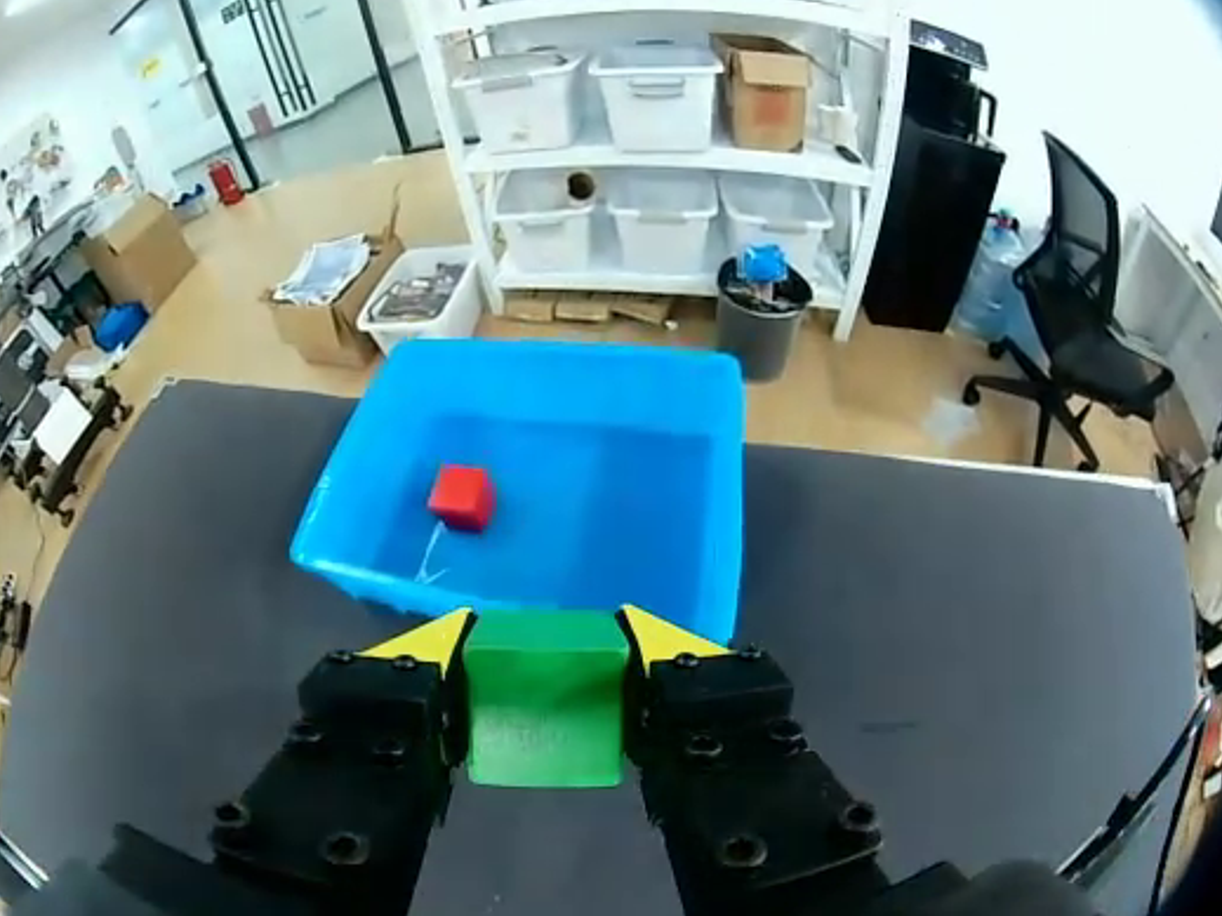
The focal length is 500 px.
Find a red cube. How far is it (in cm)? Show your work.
Pixel: (462, 498)
Endpoints: (432, 494), (493, 501)
Size in the image = sqrt((493 - 432)**2 + (501 - 494)**2) = 61 px
Physical size ~ 3.7 cm
Depth = focal length * physical size / size in the image = 500 * 3.7 / 61 = 30.3 cm
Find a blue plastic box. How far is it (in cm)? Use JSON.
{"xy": [608, 443], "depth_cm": 33.0}
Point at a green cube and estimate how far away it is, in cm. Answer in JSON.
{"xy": [540, 667], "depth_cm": 8.8}
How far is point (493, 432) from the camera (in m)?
0.348
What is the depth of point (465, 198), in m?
1.267
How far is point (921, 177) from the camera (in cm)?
97.8
